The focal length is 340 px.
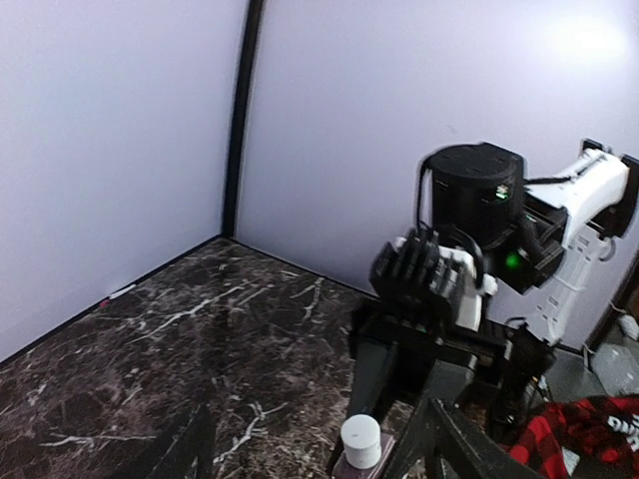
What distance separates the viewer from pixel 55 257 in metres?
0.479

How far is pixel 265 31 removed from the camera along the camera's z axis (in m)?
0.725

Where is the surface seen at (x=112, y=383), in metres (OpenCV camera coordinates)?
(-0.298, 0.213, 0.423)

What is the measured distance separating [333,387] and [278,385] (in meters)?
0.089

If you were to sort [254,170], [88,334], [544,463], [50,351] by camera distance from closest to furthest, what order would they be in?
[544,463]
[50,351]
[88,334]
[254,170]

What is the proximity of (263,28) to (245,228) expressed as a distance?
541mm

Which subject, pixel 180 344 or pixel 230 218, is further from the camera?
pixel 230 218

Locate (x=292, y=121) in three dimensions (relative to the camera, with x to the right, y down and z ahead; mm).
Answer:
(-46, -284, 780)

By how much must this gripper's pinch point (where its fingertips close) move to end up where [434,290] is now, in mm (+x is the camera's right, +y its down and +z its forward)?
(42, -36, 25)

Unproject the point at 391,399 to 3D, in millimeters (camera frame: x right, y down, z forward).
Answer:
(49, 96, 189)

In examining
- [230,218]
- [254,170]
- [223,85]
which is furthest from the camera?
[230,218]

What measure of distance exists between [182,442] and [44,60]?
0.550 metres

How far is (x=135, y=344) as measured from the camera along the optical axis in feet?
1.656

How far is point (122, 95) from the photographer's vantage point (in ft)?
1.660

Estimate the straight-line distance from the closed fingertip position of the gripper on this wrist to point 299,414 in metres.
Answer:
0.410

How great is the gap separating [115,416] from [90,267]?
305 mm

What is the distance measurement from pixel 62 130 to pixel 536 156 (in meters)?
0.853

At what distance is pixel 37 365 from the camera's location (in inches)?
15.77

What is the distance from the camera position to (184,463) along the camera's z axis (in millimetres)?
64

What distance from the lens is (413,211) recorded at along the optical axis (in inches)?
28.42

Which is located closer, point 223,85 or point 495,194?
point 495,194

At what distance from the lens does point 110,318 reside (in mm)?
540

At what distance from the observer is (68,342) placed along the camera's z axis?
462 millimetres

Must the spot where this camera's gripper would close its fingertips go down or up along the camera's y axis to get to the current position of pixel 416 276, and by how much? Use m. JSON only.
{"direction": "up", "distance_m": 0.041}

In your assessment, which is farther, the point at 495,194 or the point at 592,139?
the point at 592,139

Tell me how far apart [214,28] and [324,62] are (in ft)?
0.854

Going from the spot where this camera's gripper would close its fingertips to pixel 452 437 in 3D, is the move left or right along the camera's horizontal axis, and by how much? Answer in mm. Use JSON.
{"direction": "right", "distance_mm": 31}
